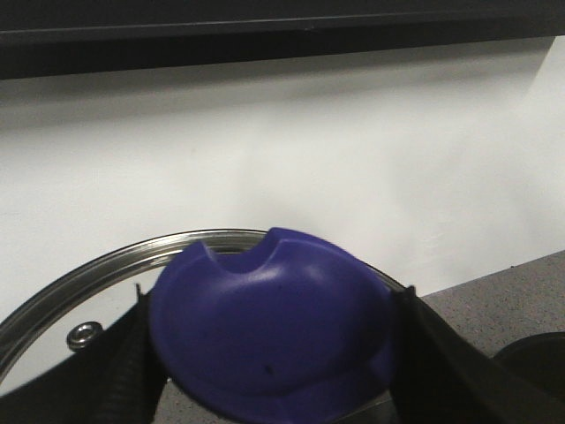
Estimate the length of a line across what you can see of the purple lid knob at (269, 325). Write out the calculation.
True size ~ 5.7 cm
Opposite edges: (150, 325), (395, 325)
Apparent size = 395 - 150 = 245 px
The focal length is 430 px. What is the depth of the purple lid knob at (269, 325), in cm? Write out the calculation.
Depth = focal length * true size / apparent size = 430 * 5.7 / 245 = 10.0 cm
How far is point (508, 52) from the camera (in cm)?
42.2
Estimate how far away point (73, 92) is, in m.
0.28
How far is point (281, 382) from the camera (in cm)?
9.5
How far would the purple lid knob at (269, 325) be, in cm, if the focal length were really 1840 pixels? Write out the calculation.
Depth = focal length * true size / apparent size = 1840 * 5.7 / 245 = 42.8 cm
